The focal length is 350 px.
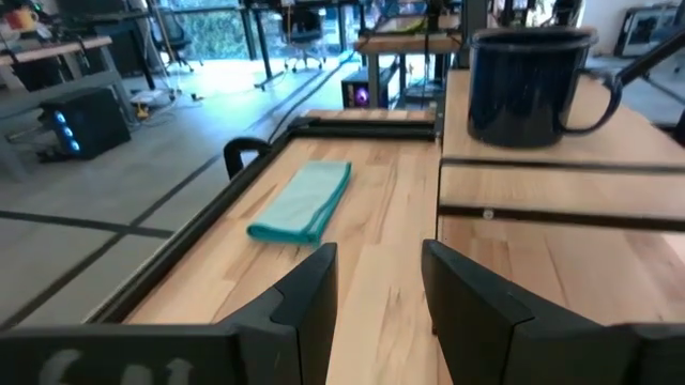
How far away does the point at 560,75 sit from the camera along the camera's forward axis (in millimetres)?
276

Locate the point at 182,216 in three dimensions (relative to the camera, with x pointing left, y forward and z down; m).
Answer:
(0.960, 2.028, 0.120)

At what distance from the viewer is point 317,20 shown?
4.44 meters

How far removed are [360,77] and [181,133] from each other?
5.789ft

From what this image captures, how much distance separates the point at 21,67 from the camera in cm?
272.0

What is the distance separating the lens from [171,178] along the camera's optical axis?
2.46m

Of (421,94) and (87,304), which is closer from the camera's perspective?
(87,304)

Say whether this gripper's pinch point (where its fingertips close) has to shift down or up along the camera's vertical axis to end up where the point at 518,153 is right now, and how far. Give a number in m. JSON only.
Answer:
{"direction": "up", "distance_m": 0.057}

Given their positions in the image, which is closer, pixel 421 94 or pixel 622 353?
pixel 622 353

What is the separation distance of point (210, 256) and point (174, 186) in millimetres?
2140

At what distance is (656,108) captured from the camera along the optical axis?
2.84m

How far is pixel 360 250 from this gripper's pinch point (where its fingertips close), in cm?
33.3

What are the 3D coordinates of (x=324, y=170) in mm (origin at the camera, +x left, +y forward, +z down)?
(36, 589, -43)

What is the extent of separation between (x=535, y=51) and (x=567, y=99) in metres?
0.06

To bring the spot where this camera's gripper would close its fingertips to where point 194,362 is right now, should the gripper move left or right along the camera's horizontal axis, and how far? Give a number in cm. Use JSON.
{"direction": "left", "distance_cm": 2.6}

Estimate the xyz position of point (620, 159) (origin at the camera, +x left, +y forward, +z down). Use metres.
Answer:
(-0.224, 0.280, -0.030)

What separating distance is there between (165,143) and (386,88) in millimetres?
1980

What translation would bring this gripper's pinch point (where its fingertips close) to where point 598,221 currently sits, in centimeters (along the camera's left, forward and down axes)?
(-16.0, 12.1, -0.2)

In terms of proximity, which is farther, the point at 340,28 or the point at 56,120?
the point at 340,28

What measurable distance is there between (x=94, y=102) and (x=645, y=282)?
11.527 ft

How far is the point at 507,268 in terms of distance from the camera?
1.291ft

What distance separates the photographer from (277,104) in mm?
3699

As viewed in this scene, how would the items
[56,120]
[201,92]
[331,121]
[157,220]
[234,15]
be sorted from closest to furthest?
[331,121] → [157,220] → [56,120] → [201,92] → [234,15]

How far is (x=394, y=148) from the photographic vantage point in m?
0.69

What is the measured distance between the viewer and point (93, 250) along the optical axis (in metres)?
1.81

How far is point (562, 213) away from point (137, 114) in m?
4.22

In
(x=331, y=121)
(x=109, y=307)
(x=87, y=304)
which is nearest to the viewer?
(x=109, y=307)
